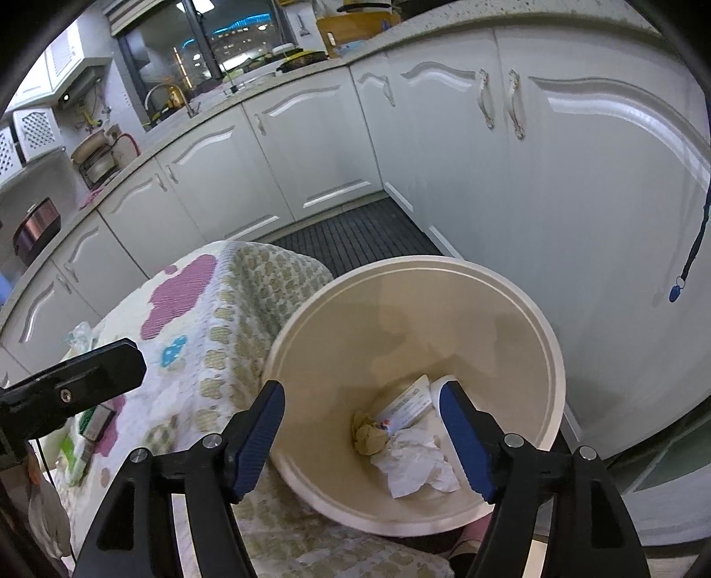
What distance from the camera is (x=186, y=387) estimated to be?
0.175 m

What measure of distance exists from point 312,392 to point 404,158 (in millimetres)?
825

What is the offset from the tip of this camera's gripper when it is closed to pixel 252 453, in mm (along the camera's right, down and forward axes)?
(-35, 8, -53)

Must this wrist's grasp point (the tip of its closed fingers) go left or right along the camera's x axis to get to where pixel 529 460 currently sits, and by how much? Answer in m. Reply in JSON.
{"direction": "right", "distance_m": 0.049}

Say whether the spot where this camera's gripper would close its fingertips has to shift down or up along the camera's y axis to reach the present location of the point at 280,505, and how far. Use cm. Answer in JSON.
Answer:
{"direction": "down", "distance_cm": 10.2}

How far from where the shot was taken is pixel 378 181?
1.235 metres

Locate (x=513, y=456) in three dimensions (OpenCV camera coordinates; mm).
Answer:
(46, 41, 63)

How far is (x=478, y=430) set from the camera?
7.8cm

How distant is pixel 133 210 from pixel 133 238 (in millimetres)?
162

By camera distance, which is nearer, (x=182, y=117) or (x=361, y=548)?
(x=361, y=548)

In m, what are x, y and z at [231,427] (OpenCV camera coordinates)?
(-0.043, 0.038, 0.081)

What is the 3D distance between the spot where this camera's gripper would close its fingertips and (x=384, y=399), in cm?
32.8

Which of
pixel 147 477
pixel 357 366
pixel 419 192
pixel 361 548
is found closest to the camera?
pixel 147 477

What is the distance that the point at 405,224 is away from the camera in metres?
1.098

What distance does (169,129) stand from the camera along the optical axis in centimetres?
108.4

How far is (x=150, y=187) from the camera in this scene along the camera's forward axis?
0.909 m

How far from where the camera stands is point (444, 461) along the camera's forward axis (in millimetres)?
356

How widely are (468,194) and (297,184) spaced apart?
0.884m

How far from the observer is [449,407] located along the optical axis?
0.102 m

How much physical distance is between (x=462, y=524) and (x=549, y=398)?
0.377ft

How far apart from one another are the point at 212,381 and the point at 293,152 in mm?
1164

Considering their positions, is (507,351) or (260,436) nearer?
(260,436)

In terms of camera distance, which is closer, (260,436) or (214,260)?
(260,436)

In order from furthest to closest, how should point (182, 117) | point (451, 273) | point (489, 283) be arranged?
1. point (182, 117)
2. point (451, 273)
3. point (489, 283)

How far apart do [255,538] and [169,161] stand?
1359 mm

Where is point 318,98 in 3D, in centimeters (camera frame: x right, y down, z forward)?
(-16.4, -91.3, 87.3)

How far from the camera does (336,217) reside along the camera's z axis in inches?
51.28
